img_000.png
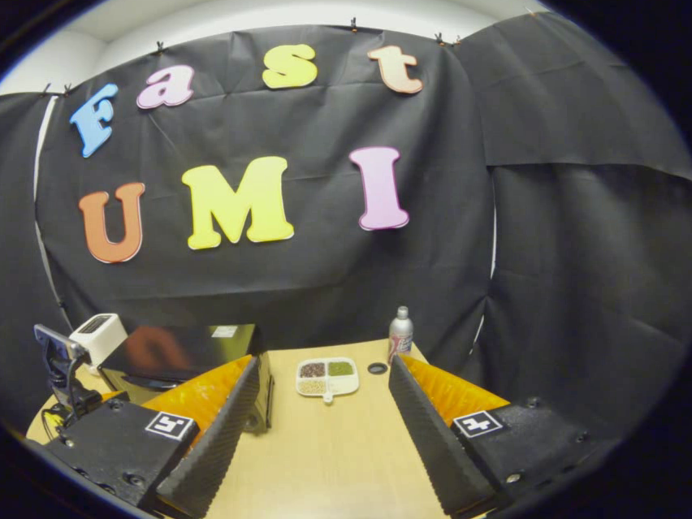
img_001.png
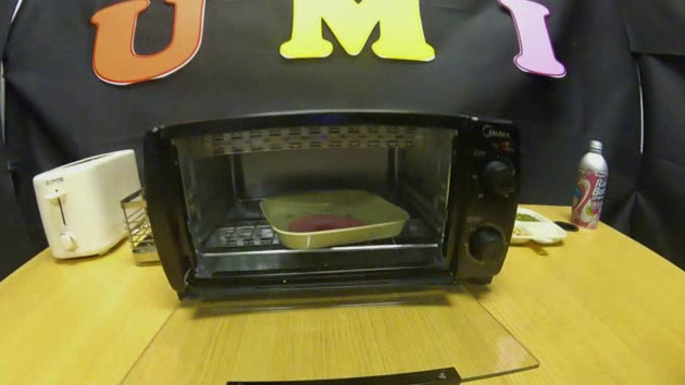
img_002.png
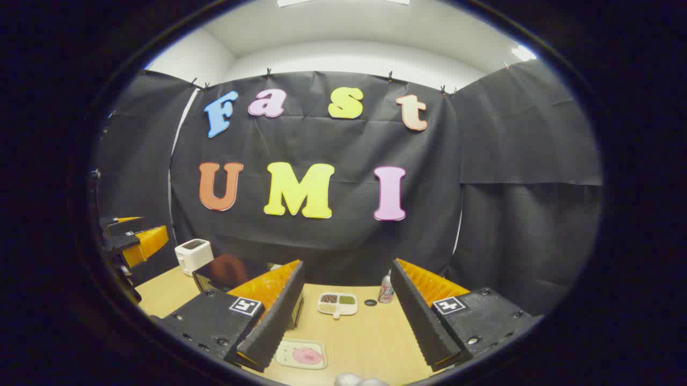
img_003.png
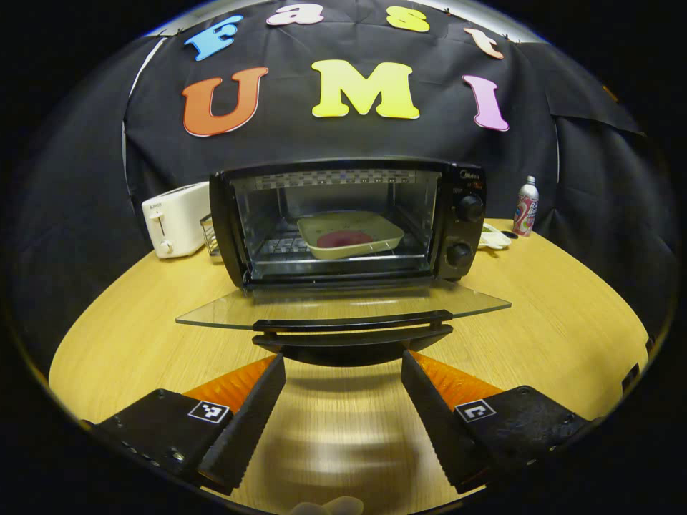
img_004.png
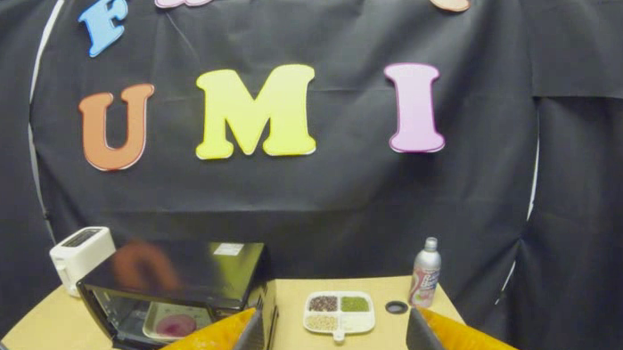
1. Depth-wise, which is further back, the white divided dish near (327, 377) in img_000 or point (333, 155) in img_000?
Point (333, 155) in img_000 lies farther out.
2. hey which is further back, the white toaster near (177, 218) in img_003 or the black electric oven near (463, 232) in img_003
The farther one is the white toaster.
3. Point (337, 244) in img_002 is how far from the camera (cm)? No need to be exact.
That's 82 cm.
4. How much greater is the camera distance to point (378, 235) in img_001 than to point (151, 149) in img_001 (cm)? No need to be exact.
Close to 7 cm.
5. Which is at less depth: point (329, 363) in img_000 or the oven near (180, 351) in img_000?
Looks like the oven near (180, 351) in img_000.
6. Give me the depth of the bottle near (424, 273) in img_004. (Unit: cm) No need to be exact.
About 54 cm from the camera.
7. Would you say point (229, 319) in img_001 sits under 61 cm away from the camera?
Yes
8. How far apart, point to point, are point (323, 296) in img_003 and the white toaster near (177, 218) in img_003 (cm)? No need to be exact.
I get 36 cm.
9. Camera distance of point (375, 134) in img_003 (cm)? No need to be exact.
62 cm.
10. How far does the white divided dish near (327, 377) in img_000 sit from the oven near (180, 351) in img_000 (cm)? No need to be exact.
Approximately 37 cm.
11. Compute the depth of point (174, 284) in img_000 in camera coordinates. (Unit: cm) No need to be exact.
73 cm or so.
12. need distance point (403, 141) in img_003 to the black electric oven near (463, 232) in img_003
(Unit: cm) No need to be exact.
That's roughly 53 cm.
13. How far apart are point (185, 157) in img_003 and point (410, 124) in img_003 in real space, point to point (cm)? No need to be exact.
Best guess: 76 cm.
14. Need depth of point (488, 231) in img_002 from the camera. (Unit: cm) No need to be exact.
Roughly 56 cm from the viewpoint.
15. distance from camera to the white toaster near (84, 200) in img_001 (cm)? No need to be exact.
Around 41 cm.
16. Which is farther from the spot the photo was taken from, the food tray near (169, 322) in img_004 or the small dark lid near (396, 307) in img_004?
The small dark lid is more distant.
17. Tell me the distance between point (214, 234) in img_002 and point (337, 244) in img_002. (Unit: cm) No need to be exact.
It comes to 67 cm.
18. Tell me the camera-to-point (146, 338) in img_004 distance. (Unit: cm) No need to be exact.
About 41 cm.
